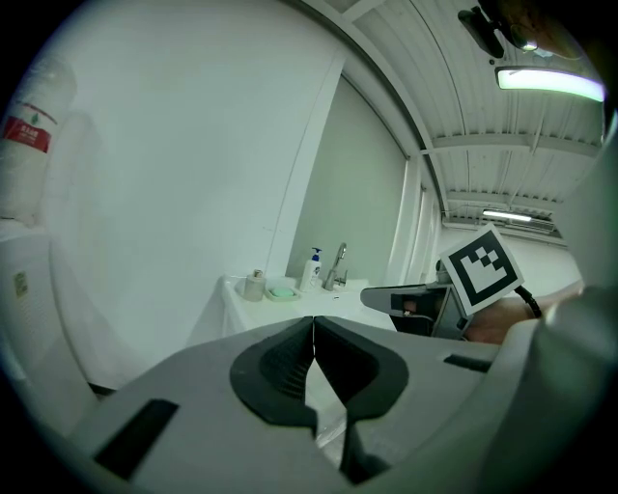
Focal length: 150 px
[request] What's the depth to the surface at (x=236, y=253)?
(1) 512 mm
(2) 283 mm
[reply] 1
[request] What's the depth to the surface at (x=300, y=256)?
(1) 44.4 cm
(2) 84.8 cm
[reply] 2
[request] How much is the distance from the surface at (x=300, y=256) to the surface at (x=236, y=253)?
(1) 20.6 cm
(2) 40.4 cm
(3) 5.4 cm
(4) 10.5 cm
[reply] 2
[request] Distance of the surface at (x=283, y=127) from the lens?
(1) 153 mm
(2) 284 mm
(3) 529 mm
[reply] 3
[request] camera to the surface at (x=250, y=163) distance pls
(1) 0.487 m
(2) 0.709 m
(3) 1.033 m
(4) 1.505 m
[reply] 1
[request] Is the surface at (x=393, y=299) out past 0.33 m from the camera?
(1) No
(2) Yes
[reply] 1
